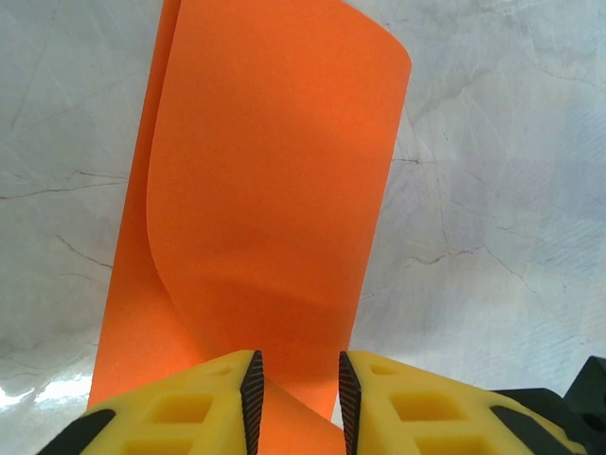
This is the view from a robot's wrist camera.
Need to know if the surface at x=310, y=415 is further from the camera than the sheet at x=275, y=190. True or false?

true

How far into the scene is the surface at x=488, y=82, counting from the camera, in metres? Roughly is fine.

0.19 m

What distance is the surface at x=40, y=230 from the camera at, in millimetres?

91 mm

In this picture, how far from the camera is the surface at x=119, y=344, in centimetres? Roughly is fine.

11 cm

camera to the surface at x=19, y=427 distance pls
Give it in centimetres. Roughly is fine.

10 cm

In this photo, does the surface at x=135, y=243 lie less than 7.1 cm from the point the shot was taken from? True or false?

false

